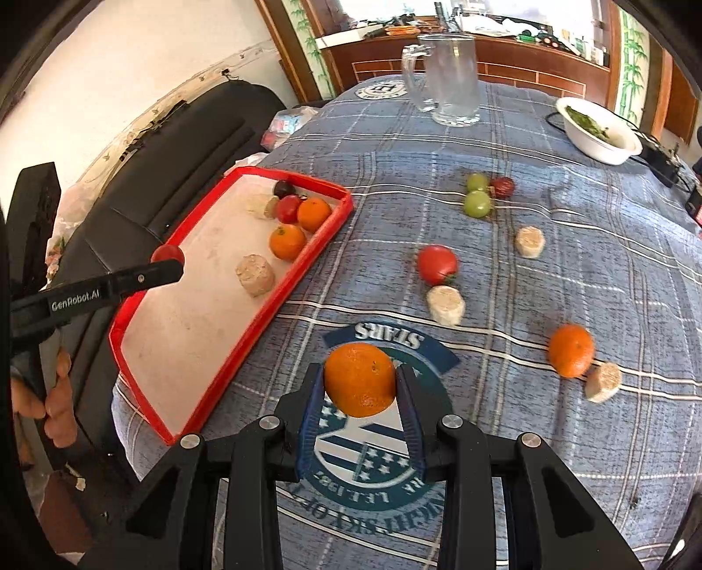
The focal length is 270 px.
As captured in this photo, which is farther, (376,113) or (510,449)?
(376,113)

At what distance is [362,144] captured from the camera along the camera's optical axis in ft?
1.13

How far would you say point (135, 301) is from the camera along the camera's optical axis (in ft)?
0.88

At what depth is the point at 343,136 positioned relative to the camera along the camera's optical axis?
0.37 metres

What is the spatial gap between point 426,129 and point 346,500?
44.9cm

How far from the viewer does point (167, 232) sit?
758 millimetres

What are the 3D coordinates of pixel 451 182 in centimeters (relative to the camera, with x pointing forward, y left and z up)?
(26.4, -10.3, 13.1)

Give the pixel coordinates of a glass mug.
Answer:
[447,81]

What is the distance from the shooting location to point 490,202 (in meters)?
0.22

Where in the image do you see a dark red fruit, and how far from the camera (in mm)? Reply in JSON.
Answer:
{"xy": [503, 187], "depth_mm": 227}

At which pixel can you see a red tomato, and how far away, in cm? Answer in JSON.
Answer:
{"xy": [288, 208], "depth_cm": 26.2}

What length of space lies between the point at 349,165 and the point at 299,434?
0.31 m

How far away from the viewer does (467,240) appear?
0.22 metres

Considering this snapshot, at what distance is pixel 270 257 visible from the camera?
0.27 metres

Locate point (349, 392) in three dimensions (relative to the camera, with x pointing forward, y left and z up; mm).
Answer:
(110, 4, -38)

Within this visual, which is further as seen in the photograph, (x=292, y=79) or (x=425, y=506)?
(x=292, y=79)

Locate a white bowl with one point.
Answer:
(599, 131)

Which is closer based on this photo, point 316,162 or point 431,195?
point 431,195

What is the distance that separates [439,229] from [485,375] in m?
0.14

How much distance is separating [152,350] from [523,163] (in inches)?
18.26

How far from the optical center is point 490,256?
8.35 inches
